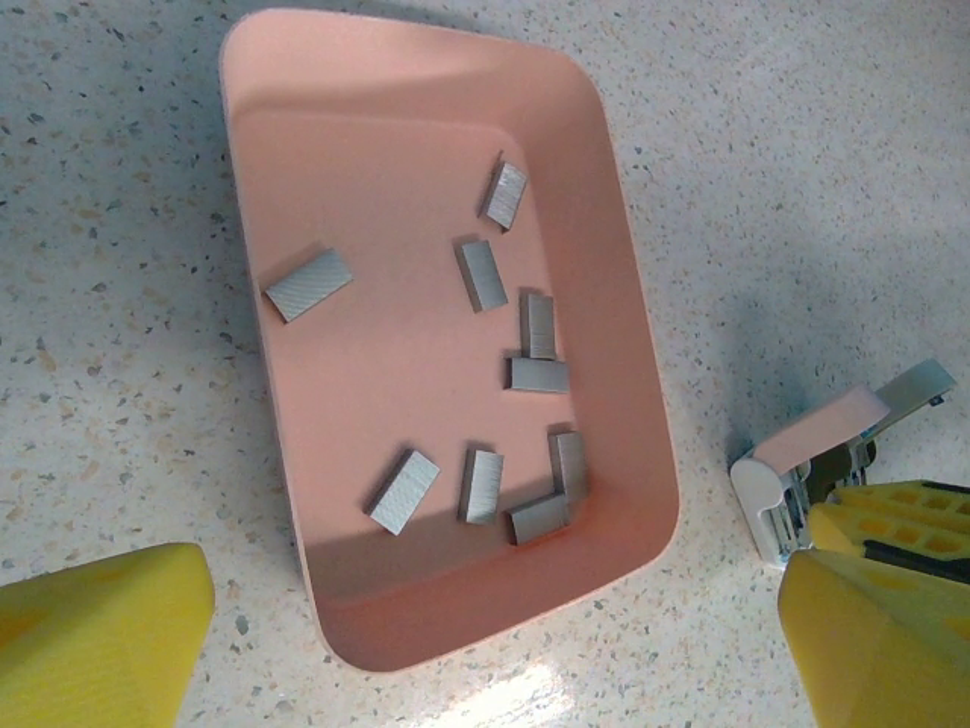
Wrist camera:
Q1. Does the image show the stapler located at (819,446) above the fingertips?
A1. Yes.

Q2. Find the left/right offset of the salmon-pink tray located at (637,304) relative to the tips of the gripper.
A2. It's 0.050 m right.

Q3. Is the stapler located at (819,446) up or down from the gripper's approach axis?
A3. It's down.

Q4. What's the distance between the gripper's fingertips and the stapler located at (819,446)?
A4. It measures 0.211 m.

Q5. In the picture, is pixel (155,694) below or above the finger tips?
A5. In the picture, pixel (155,694) is below the finger tips.

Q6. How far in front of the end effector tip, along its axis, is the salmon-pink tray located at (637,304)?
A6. About 0.130 m, forward only.

